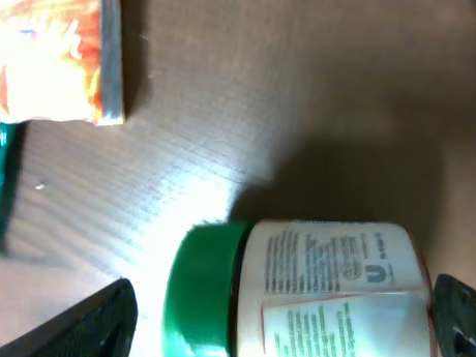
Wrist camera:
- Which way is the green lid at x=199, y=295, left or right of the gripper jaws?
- left
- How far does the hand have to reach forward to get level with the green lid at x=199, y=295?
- 0.7 centimetres
